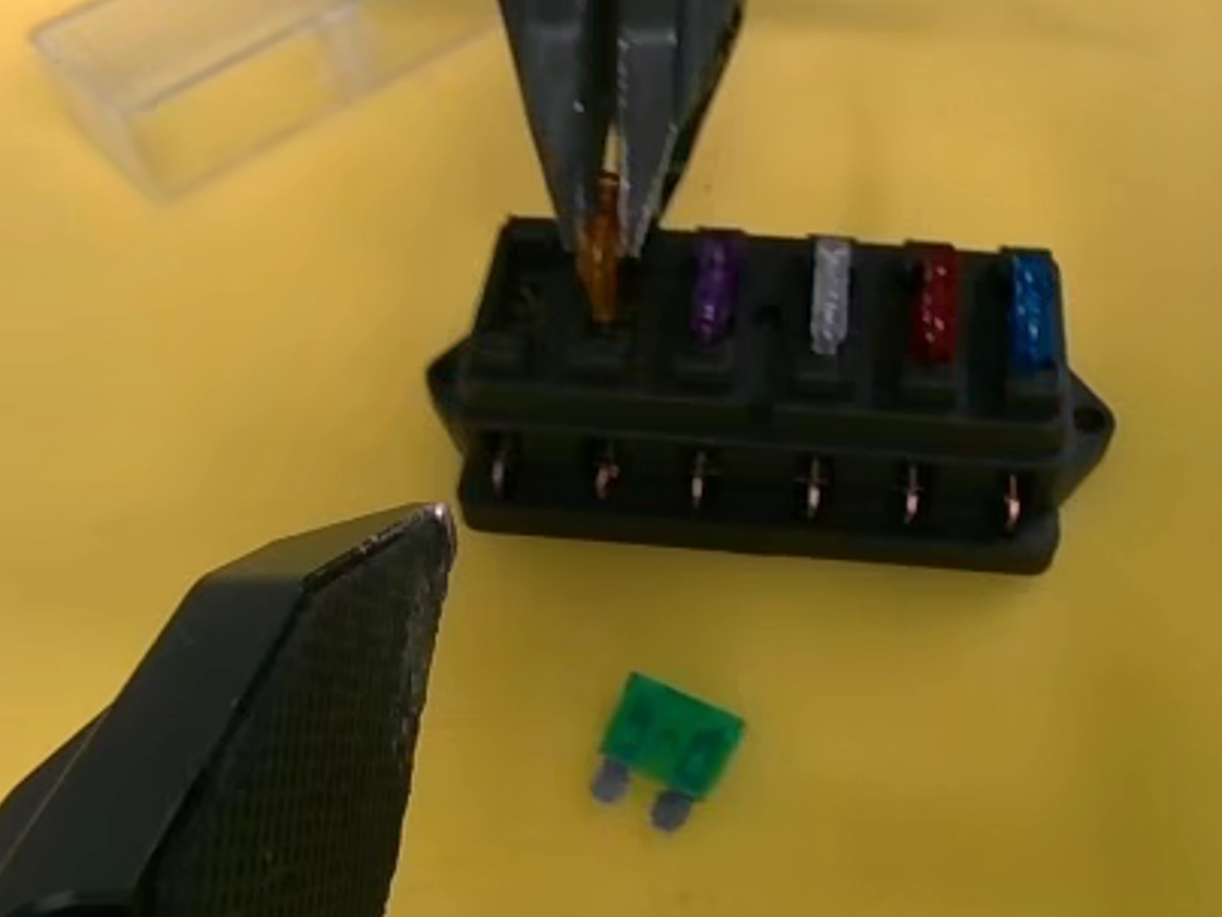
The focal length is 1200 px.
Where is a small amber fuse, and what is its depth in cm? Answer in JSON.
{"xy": [597, 270], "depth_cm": 17.1}
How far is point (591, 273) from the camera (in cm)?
17.2
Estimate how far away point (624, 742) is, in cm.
16.7
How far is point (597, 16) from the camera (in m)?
0.166
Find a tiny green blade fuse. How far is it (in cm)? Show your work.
Pixel: (663, 736)
Opposite edges: (606, 729), (719, 781)
Size in the image = √((719 − 606)² + (781 − 729)²) = 124 px
Real size ≈ 1.8 cm
Depth = focal length × real size ÷ size in the image = 1200 × 1.8 ÷ 124 = 17.4 cm
